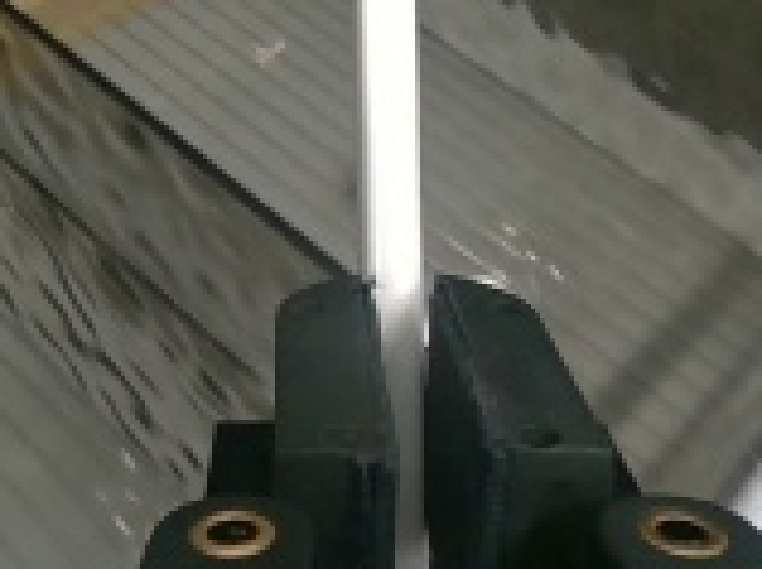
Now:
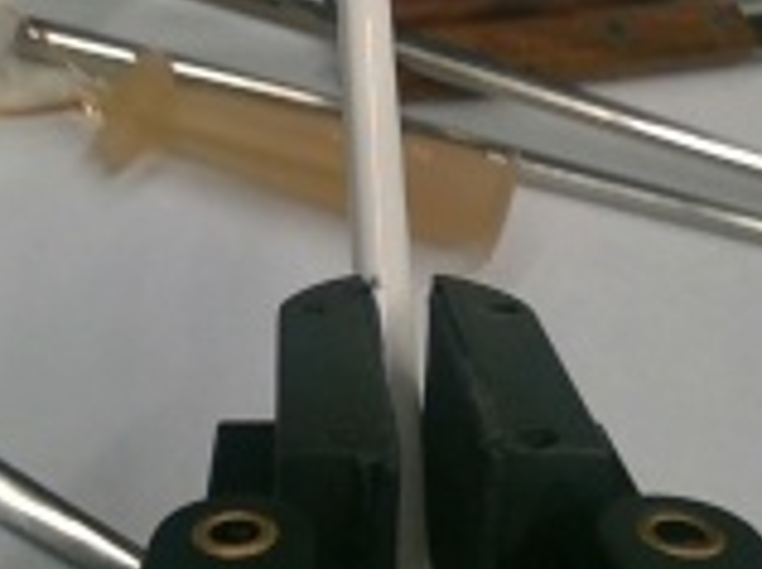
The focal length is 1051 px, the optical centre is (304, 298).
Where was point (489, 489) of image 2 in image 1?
on the gripper
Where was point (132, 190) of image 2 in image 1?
out of view
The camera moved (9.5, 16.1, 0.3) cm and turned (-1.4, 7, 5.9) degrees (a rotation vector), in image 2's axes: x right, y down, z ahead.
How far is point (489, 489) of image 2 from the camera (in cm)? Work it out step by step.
Same point in image 1: it moves with the camera, so can't triangulate
Depth by eye ≈ 7.8 cm
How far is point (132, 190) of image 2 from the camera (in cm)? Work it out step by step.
Same point in image 1: out of view, so can't triangulate
Depth by eye ≈ 20.5 cm
